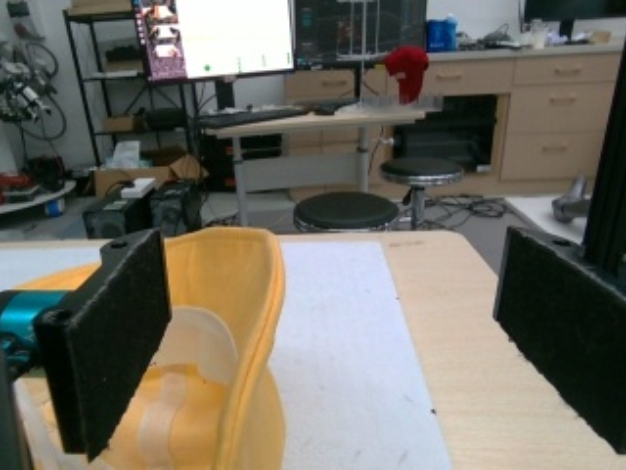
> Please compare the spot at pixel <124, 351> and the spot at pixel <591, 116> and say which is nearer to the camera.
spot at pixel <124, 351>
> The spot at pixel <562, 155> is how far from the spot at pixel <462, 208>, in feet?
2.4
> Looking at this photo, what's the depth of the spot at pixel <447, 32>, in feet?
8.5
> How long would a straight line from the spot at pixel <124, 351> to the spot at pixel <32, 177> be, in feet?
11.0
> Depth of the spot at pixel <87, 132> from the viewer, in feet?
10.6
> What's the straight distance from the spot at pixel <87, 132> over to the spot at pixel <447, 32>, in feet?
8.9
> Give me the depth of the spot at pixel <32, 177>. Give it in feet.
9.2
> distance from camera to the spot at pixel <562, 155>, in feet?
9.0
